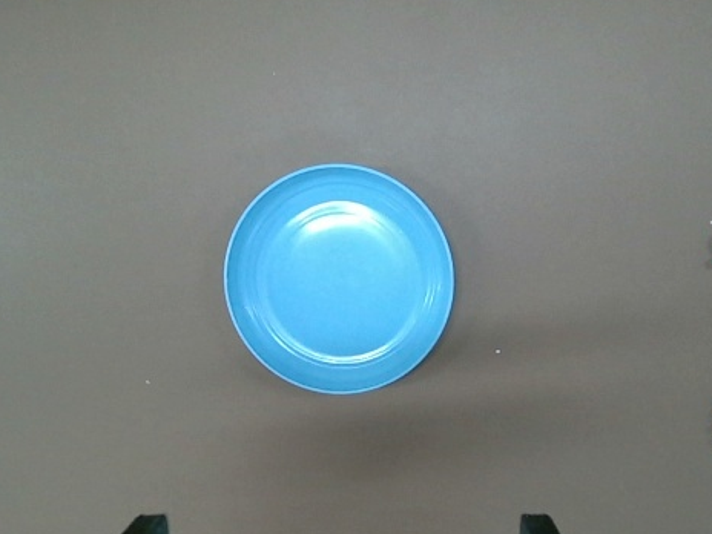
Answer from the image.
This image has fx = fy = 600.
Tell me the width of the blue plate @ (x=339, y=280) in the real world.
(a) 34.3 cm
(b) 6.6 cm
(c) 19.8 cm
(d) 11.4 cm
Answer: (c)
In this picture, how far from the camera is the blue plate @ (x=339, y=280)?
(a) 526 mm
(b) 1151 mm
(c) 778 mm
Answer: (a)
